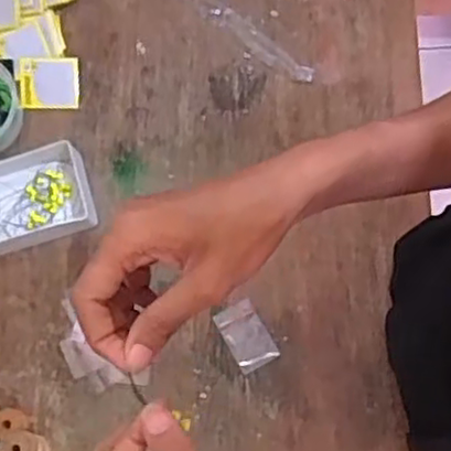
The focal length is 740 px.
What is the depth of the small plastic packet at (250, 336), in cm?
71.9
